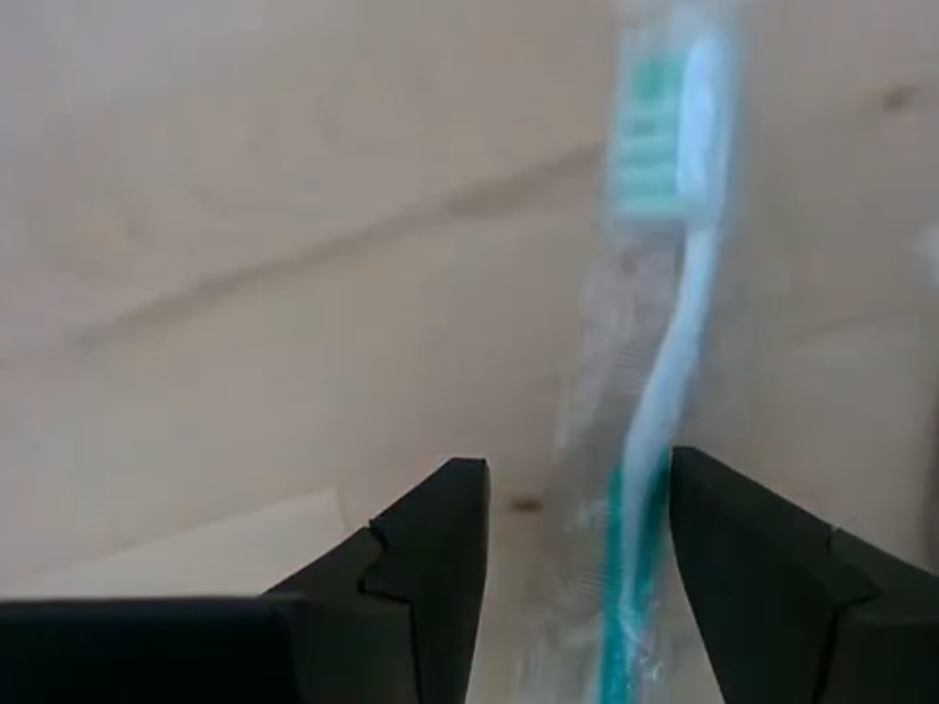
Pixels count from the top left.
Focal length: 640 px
The toothbrush at (687,317) sits 1.4 inches from the gripper's fingertips.
